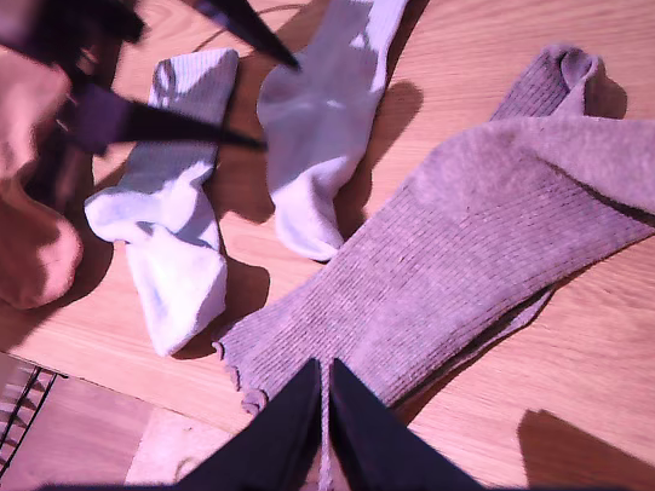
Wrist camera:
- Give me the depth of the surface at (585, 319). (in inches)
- 9.0 in
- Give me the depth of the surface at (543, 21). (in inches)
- 12.2 in
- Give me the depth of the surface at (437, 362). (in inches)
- 8.8 in
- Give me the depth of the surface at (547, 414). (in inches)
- 8.6 in
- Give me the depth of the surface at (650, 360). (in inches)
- 8.4 in
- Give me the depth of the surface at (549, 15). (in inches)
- 12.2 in
